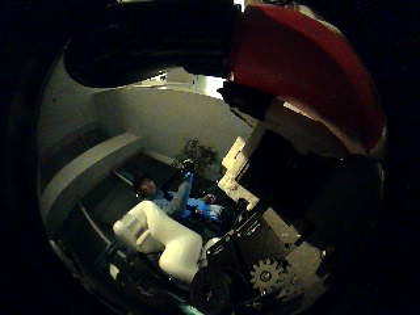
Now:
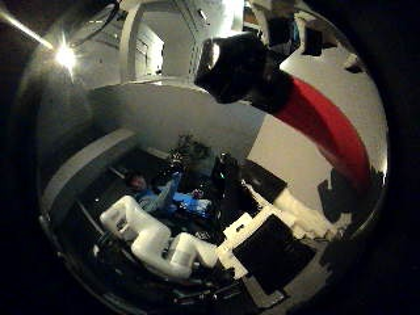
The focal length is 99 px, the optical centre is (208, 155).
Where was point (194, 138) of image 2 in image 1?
[201, 143]
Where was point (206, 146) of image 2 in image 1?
[213, 151]
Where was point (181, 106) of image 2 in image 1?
[189, 111]
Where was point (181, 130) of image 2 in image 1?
[187, 135]
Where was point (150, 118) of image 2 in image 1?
[156, 123]
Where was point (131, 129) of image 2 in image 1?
[136, 133]
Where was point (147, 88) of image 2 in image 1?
[154, 92]
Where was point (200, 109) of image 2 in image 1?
[207, 114]
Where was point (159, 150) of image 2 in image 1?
[164, 155]
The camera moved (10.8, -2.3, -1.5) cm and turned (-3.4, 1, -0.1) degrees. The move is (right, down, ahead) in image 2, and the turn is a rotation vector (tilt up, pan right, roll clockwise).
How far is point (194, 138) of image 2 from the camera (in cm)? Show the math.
Same point in image 1: (201, 143)
Lens distortion: small
Without the rotation = (201, 143) rotated by (3.4, -1, 0.1) degrees = (199, 137)
Parallax in x = 199 − 194 = 5 px, too small to triangulate
Depth ≈ 208.7 cm
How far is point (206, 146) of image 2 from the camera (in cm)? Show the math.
Same point in image 1: (213, 151)
Lens distortion: small
Without the rotation = (213, 151) rotated by (3.4, -1, 0.1) degrees = (211, 145)
Parallax in x = 211 − 206 = 5 px, too small to triangulate
Depth ≈ 213.3 cm
